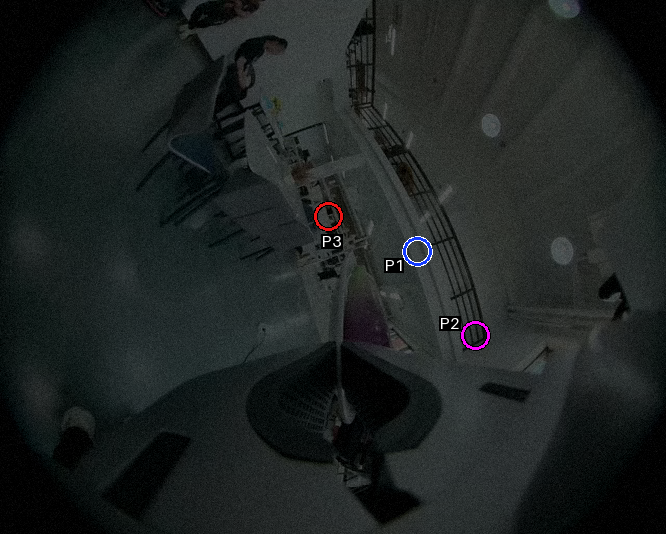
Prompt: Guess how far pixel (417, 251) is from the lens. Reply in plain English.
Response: The z-distance from the camera to pixel (417, 251) is 305 centimetres.

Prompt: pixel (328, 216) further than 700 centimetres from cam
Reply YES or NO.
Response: NO

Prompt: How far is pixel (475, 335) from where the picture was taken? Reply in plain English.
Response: The distance from the camera to pixel (475, 335) comes out to 283 centimetres.

